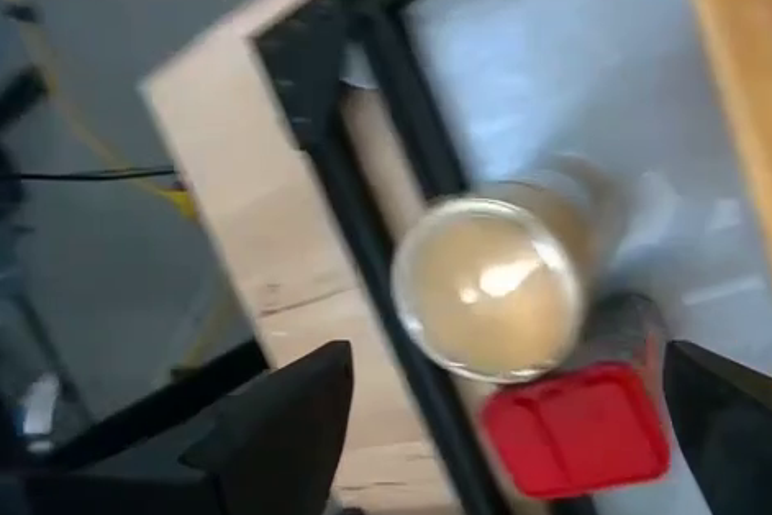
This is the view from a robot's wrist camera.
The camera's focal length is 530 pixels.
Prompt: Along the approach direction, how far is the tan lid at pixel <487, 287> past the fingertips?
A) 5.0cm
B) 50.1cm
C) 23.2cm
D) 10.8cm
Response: A

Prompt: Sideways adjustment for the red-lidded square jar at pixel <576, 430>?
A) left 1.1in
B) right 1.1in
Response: B

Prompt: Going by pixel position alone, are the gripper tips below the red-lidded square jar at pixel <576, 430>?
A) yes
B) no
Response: B

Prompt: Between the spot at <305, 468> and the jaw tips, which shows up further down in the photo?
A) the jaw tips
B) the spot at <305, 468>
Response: B

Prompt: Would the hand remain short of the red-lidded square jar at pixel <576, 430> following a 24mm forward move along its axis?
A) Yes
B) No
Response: A

